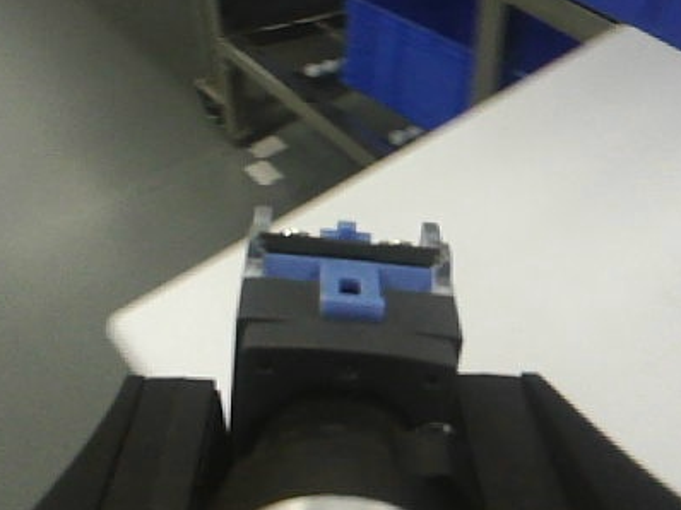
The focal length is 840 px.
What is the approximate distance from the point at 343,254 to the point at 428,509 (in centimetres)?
4.5

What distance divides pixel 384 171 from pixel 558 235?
5.23 inches

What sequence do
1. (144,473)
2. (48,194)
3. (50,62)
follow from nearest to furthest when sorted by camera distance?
1. (144,473)
2. (48,194)
3. (50,62)

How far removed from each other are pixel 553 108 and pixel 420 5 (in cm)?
95.7

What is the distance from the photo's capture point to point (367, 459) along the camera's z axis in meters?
0.097

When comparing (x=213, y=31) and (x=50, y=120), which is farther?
(x=50, y=120)

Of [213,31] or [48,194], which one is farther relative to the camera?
[48,194]

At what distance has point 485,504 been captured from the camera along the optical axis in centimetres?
9.4

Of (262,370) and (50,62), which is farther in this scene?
(50,62)

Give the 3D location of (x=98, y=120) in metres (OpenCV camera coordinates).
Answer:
(-0.537, -0.299, 1.868)

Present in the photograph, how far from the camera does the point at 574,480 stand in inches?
3.63

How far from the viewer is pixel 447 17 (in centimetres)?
160.1

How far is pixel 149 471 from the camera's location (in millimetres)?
94

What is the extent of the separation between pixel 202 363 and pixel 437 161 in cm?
23.0

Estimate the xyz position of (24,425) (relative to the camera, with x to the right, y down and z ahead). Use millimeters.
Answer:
(-495, 266, 1348)

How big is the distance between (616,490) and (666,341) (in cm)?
45.0

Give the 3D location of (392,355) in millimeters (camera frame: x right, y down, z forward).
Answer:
(7, 13, 108)

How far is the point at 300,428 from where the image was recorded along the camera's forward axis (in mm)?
104

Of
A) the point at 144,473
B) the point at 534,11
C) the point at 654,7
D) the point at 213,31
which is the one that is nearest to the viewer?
the point at 144,473

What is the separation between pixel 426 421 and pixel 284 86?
1.410 m

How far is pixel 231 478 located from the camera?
9.9 centimetres

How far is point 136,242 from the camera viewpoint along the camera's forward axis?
1614 mm

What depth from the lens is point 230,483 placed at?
9.8 centimetres
